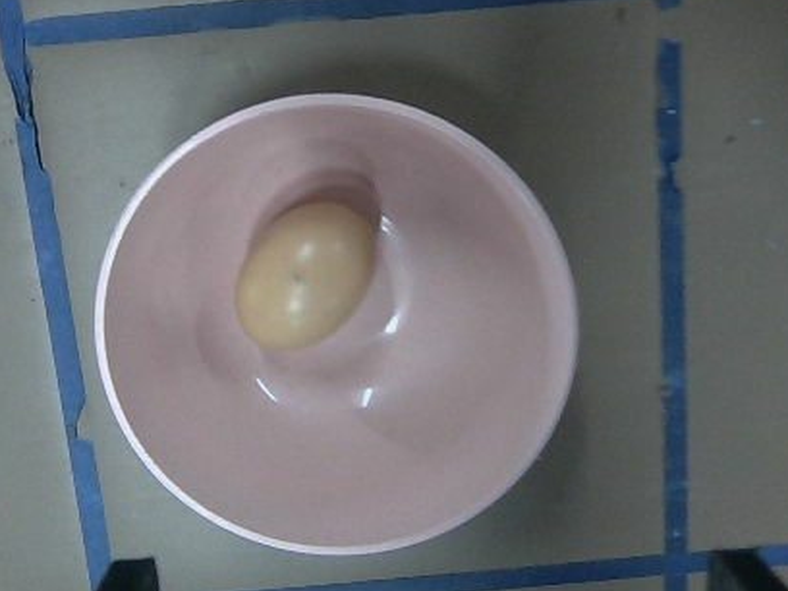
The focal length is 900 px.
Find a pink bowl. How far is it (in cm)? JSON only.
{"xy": [365, 439], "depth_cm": 32.6}
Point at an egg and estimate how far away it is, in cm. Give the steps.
Position in the image: (306, 275)
Endpoints: (259, 344), (349, 209)
Size in pixels = √((349 − 259)² + (344 − 209)²) = 162 px
True size ≈ 5.8 cm
Depth = focal length × true size ÷ size in pixels = 900 × 5.8 ÷ 162 = 32.2 cm
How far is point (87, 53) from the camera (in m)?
0.33
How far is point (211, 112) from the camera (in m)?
0.33
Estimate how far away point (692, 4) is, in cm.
32.8
